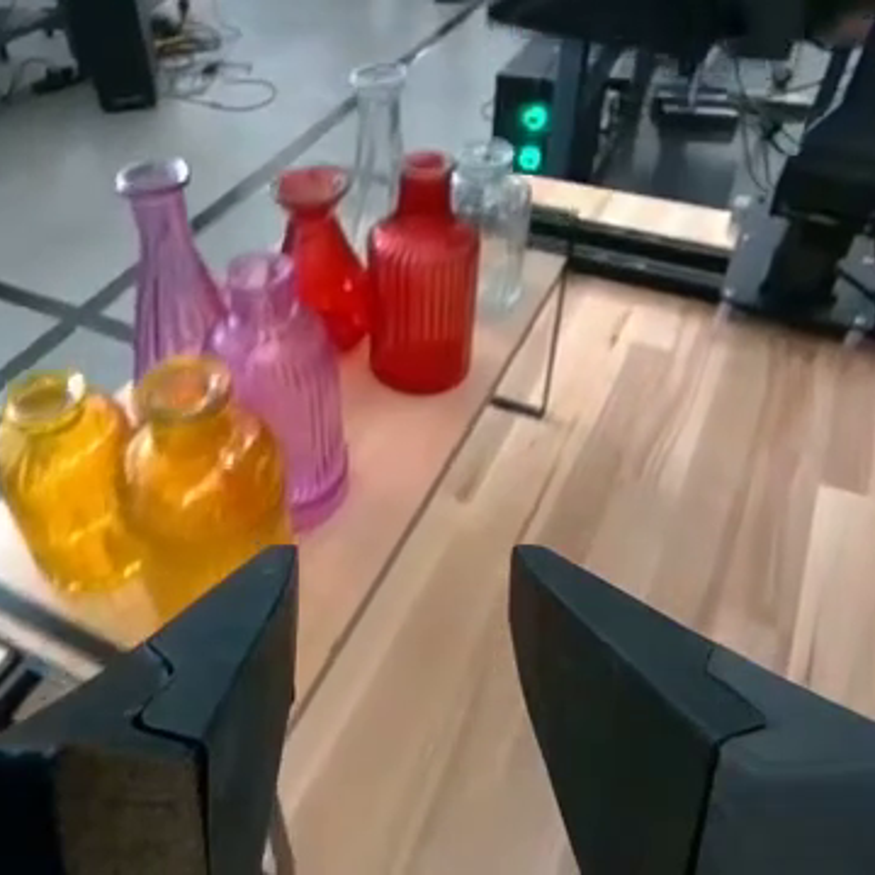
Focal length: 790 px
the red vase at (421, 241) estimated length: 128mm.
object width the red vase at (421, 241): 54mm.
